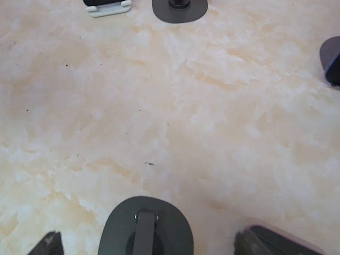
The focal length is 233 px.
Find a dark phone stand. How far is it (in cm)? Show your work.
Pixel: (115, 249)
Opposite edges: (101, 238), (193, 246)
Size in pixels = sqrt((193 - 101)^2 + (246 - 238)^2) = 92 px
Real size ≈ 8.3 cm
Depth = focal length * real size / size in pixels = 233 * 8.3 / 92 = 21.0 cm
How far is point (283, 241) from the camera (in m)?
0.190
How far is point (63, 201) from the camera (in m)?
0.230
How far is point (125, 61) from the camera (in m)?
0.307
